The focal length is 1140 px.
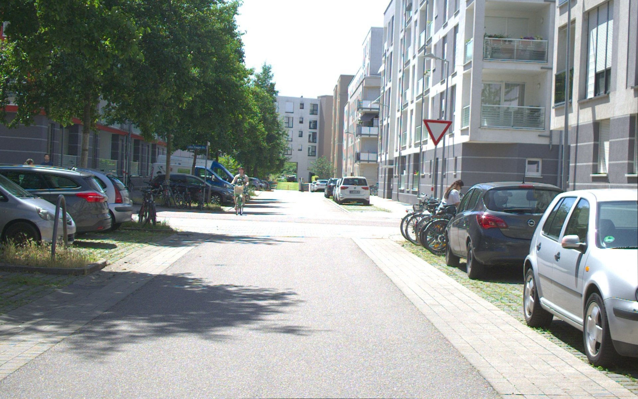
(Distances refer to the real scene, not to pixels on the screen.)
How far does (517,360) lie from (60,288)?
284 inches

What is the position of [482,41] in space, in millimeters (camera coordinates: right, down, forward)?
(6900, -6378, 47478)

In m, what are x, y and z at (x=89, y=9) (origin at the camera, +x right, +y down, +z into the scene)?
(-3.66, -2.98, 18.35)

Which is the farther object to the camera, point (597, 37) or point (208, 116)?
point (208, 116)

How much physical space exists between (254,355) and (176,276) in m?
7.45

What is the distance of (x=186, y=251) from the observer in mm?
21741

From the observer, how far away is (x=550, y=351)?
1009cm

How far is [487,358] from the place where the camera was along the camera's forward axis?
959 cm

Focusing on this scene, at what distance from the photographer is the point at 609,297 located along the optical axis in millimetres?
8941

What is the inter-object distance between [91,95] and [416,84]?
50.5 metres

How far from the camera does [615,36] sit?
2756cm

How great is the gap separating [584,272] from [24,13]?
11.1 m

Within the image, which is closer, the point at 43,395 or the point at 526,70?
the point at 43,395

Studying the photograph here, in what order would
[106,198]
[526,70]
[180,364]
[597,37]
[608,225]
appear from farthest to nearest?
[526,70] > [597,37] > [106,198] > [608,225] > [180,364]

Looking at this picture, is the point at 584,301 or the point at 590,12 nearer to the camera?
the point at 584,301

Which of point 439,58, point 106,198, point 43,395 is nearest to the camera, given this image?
point 43,395

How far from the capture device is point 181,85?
96.8 ft

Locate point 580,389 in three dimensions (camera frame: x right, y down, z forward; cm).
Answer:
(191, 140, 827)

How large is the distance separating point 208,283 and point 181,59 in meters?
14.8

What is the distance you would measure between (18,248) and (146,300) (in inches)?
186

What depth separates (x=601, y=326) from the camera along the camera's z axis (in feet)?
31.1

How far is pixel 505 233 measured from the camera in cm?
1684

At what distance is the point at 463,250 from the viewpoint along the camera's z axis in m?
19.4
